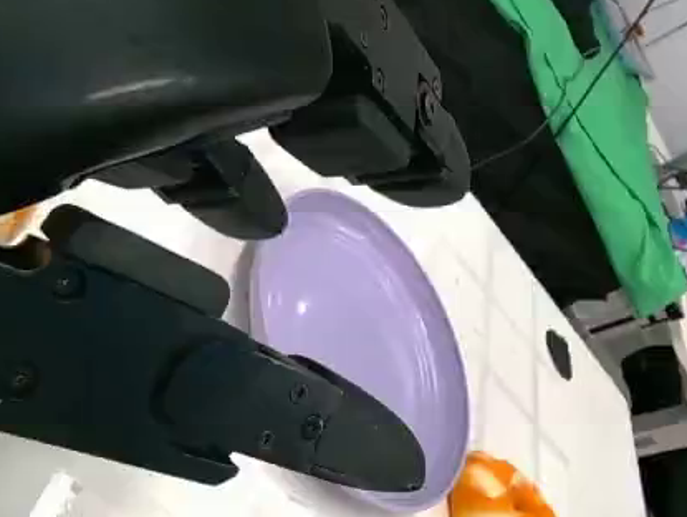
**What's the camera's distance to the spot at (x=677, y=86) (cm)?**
205.6cm

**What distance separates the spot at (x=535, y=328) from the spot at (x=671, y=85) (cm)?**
172.4cm

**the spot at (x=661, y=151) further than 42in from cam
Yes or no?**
yes

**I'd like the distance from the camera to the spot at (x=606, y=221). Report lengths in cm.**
86.7cm

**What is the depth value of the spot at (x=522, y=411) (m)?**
0.579m

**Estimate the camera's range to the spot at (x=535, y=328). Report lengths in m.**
0.685m

